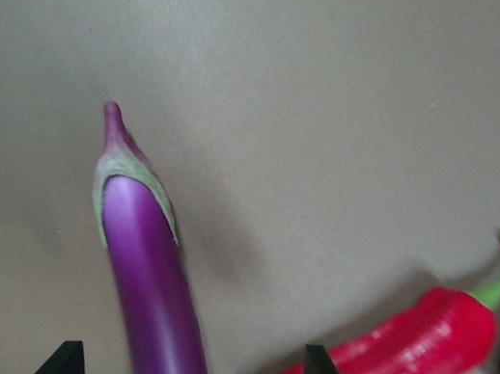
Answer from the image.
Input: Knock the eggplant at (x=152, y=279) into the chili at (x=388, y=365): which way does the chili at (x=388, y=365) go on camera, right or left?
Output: right
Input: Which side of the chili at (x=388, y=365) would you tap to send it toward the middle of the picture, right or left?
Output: right
